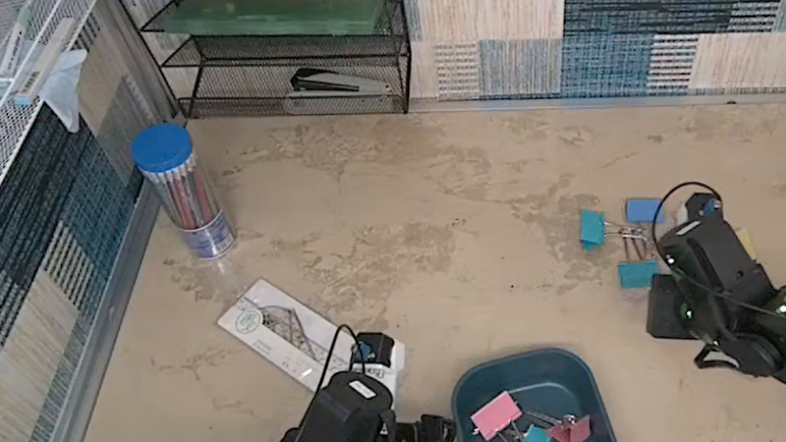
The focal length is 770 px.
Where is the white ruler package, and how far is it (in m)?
(298, 336), 0.975 m
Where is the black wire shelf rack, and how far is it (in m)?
(267, 0), 1.086 m
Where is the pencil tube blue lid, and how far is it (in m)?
(163, 155), 0.908 m
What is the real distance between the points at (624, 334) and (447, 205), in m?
0.31
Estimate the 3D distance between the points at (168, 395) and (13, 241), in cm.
25.1
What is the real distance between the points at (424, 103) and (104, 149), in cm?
47.2
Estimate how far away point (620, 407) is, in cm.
91.6
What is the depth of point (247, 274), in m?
1.05
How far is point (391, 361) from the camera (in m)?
0.76
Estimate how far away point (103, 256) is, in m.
1.08
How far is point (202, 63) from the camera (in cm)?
117.1
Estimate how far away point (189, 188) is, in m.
0.95
